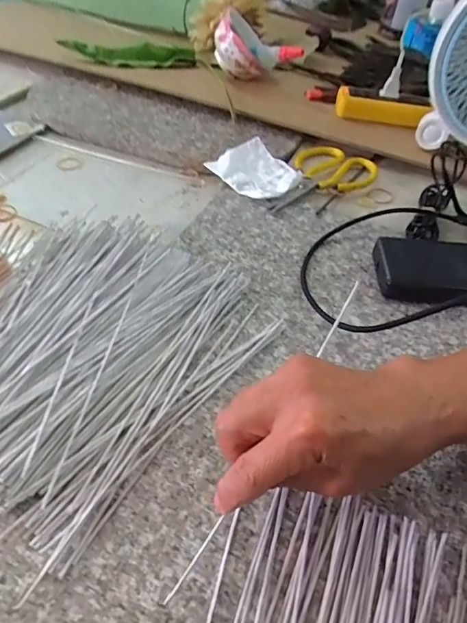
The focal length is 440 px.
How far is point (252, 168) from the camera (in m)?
0.551
